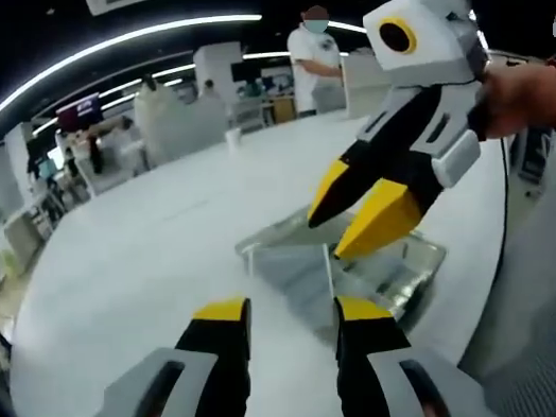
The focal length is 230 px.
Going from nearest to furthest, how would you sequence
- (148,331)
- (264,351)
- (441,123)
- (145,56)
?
(441,123) < (264,351) < (148,331) < (145,56)

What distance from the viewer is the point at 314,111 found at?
153.4 cm

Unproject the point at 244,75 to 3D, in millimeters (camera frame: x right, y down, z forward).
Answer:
(-611, -2323, 3458)

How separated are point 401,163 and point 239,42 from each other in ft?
18.82

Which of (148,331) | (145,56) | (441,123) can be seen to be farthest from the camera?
(145,56)

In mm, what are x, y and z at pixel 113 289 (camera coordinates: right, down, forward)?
(-301, 148, 309)

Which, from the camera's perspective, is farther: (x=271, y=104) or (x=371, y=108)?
(x=271, y=104)

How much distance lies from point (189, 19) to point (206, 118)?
3.06 meters

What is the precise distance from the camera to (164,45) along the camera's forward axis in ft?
11.57

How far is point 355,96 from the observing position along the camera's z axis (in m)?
1.07

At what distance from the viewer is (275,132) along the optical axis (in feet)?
3.68

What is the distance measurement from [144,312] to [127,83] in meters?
5.82

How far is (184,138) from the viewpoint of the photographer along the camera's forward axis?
45.58 inches

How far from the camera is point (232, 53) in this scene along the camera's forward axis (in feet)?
13.92

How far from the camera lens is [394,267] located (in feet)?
0.86

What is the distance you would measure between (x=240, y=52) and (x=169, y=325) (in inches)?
221.17

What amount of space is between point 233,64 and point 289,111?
1.46 m

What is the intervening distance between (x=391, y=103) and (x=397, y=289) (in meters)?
0.21

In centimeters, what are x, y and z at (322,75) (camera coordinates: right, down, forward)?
(31.1, -95.9, 141.2)

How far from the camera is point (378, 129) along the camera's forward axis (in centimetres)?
14.1

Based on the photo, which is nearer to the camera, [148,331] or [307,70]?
[148,331]

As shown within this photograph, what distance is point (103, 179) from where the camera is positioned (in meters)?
1.62

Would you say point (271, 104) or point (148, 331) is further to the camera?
point (271, 104)
